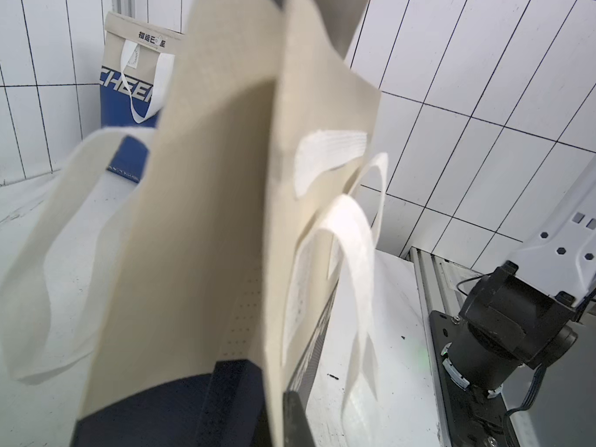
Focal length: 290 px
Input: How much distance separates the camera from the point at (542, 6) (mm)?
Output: 474
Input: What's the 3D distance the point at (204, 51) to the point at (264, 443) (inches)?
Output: 3.0
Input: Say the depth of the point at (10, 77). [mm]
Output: 451
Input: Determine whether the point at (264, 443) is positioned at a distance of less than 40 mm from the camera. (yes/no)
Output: No
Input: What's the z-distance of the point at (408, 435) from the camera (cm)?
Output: 29.7
